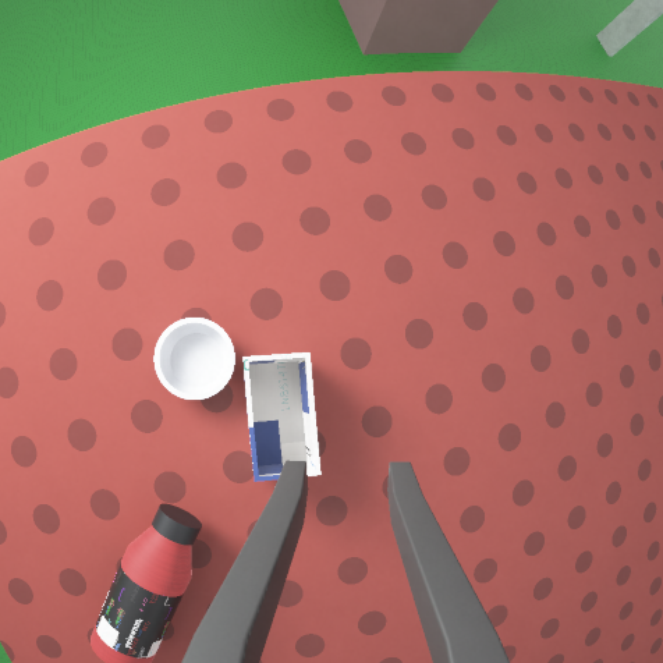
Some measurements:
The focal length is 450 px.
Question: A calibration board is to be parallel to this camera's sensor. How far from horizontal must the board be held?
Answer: 13°.

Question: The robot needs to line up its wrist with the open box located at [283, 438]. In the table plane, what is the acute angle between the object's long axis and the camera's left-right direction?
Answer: 85°.

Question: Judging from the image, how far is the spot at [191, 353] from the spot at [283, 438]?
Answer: 84 mm.

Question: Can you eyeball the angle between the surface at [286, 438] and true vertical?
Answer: 90°.

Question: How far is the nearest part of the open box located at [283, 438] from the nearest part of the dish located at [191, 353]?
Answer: 5 mm.

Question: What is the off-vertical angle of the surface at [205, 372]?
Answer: 90°.

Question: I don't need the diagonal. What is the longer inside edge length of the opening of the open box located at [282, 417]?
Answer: 69 mm.

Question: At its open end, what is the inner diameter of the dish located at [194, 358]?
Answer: 46 mm.

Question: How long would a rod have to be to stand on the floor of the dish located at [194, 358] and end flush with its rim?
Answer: 16 mm.

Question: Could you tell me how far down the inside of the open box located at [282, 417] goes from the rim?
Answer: 36 mm.

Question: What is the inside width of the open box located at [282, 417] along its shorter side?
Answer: 34 mm.

